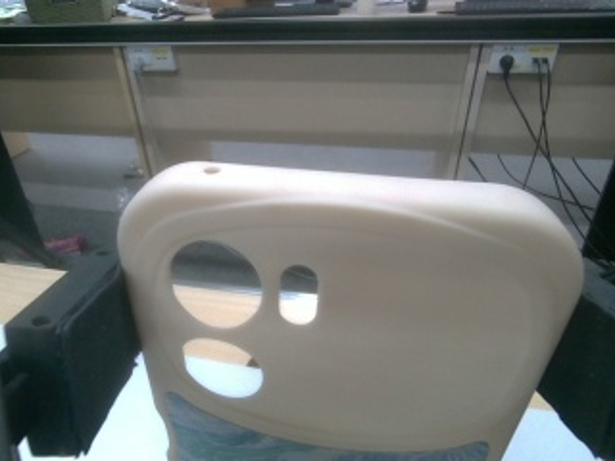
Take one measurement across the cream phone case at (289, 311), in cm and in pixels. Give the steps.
Real size ≈ 8.0 cm
Edges: (135, 311), (571, 311)
Apparent size = 571 − 135 = 436 px
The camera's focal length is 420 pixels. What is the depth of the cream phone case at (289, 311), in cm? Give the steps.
Depth = focal length × real size / apparent size = 420 × 8.0 / 436 = 7.7 cm
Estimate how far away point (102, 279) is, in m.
0.076
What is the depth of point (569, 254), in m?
0.067
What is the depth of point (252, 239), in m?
0.073
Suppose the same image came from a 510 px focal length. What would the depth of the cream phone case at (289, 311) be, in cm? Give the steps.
Depth = focal length × real size / apparent size = 510 × 8.0 / 436 = 9.4 cm
